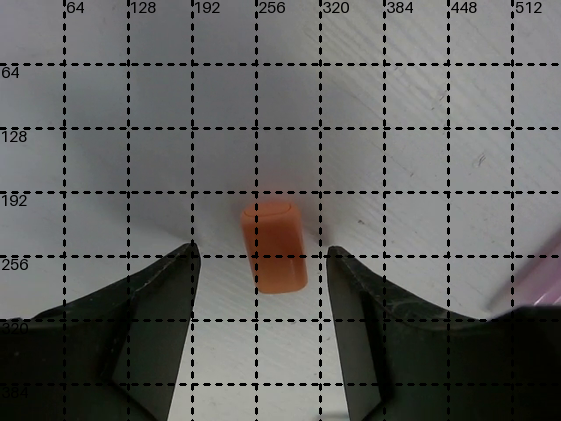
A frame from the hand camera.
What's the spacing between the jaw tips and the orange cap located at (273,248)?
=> Approximately 1.4 centimetres.
